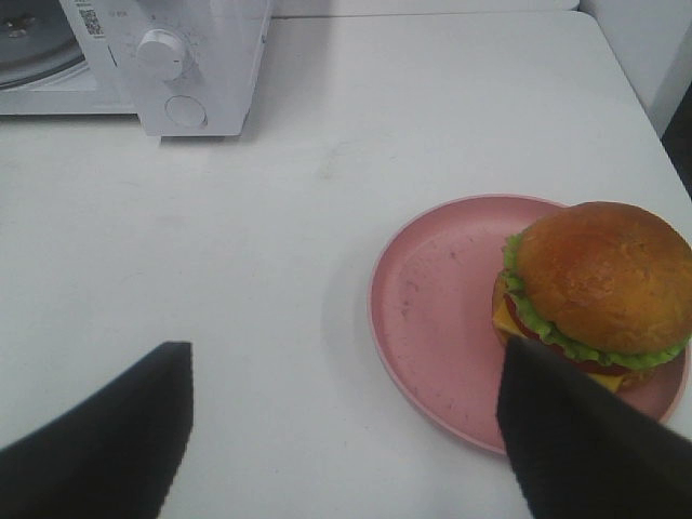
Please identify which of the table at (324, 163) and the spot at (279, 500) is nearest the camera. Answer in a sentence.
Comparing how far the table at (324, 163) and the spot at (279, 500) are from the camera, the nearer is the spot at (279, 500).
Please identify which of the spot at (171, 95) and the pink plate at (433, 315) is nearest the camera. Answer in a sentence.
Comparing how far the spot at (171, 95) and the pink plate at (433, 315) are from the camera, the nearer is the pink plate at (433, 315).
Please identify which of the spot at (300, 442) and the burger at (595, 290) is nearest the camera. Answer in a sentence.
Comparing how far the spot at (300, 442) and the burger at (595, 290) are from the camera, the nearer is the burger at (595, 290).
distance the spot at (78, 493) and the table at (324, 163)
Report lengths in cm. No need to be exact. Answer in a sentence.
As the crow flies, the spot at (78, 493) to the table at (324, 163) is 46cm.
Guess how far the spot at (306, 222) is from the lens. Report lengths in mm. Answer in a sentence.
The spot at (306, 222) sits 471mm from the camera.
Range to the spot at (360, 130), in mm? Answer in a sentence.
The spot at (360, 130) appears at a camera distance of 549mm.
